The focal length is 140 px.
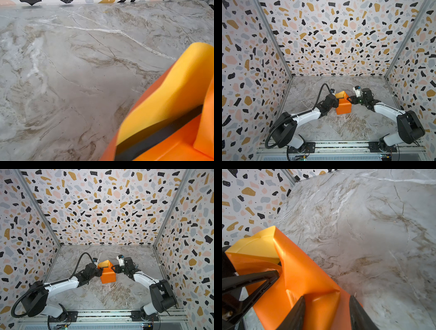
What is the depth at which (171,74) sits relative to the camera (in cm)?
11.2

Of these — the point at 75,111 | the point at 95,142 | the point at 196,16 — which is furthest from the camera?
the point at 196,16

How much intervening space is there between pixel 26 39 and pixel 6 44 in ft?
0.131

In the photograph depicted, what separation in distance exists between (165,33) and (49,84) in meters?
0.355

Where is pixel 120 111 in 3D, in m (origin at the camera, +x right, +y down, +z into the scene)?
(0.024, 0.056, 0.264)

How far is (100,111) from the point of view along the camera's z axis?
0.254m

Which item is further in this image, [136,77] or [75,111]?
[136,77]

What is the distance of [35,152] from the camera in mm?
191

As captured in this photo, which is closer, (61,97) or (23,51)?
(61,97)

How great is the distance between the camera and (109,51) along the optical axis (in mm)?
348

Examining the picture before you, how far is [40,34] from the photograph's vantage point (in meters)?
0.329

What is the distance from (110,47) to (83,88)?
0.132 m

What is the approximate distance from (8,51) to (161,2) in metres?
0.503

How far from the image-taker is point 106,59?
1.087ft

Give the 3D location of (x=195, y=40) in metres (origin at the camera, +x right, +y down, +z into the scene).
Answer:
(0.255, -0.105, 0.452)

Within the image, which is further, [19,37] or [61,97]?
[19,37]

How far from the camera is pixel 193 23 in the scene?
0.502m

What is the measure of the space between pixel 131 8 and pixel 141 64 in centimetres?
21.8

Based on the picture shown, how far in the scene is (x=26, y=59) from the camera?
0.281 metres

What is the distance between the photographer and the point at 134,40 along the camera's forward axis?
0.392 m

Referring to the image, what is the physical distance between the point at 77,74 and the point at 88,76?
2.4 centimetres

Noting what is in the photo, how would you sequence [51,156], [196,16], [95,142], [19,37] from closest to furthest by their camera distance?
[51,156] → [95,142] → [19,37] → [196,16]

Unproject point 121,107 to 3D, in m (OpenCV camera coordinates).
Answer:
(0.026, 0.051, 0.268)
